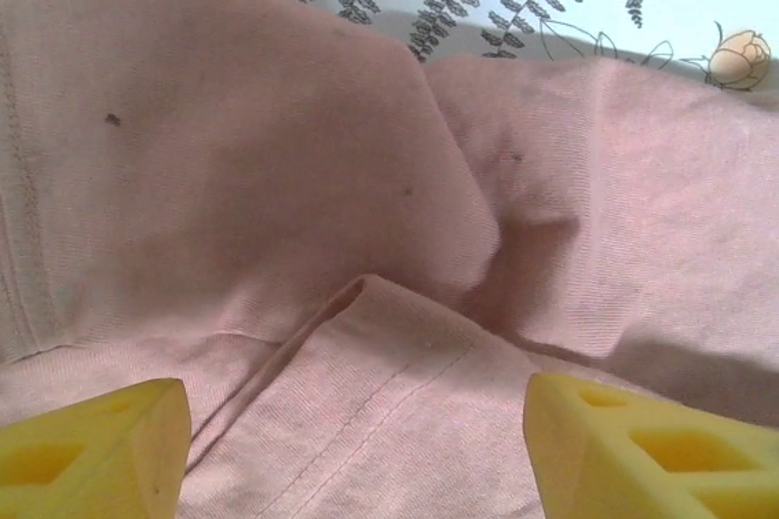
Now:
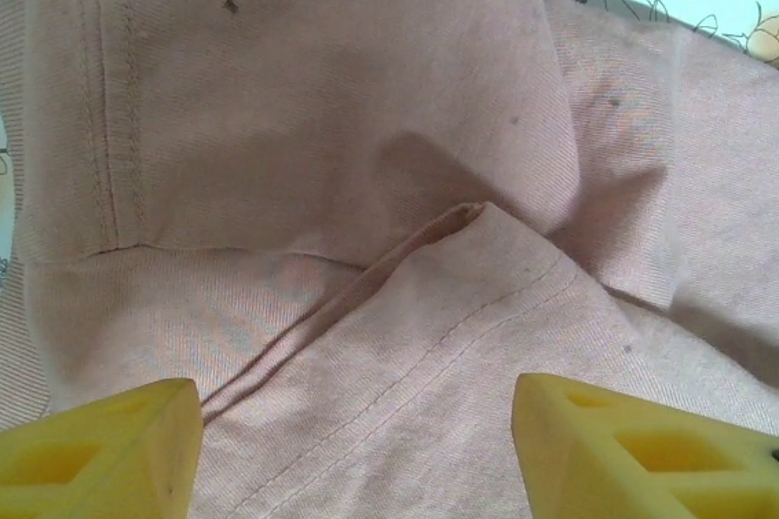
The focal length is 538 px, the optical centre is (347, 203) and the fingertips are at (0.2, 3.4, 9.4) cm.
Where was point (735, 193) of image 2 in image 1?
[692, 221]
